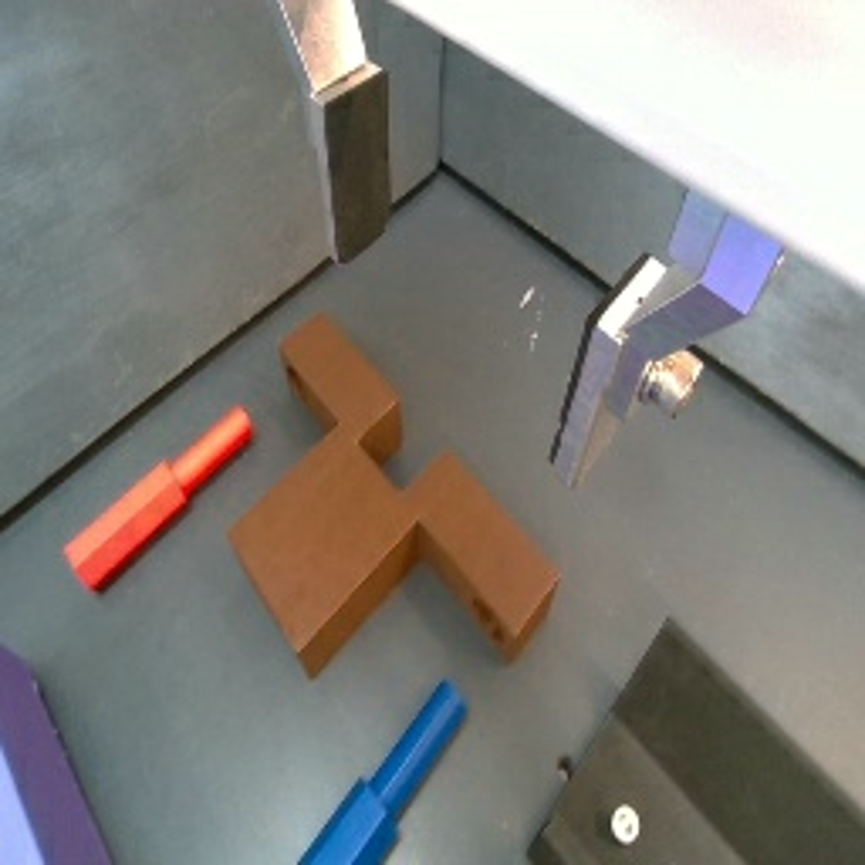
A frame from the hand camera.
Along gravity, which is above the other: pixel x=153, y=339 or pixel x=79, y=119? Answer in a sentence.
It's pixel x=79, y=119.
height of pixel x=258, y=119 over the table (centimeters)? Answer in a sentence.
Its height is 6.8 cm.
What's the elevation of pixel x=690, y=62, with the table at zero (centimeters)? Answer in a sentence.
It's 21.5 cm up.
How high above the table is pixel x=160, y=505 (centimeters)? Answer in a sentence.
Its height is 1.5 cm.
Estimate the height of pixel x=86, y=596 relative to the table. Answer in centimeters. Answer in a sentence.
It's 0.0 cm up.
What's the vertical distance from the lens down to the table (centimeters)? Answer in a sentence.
It's 24.7 cm up.
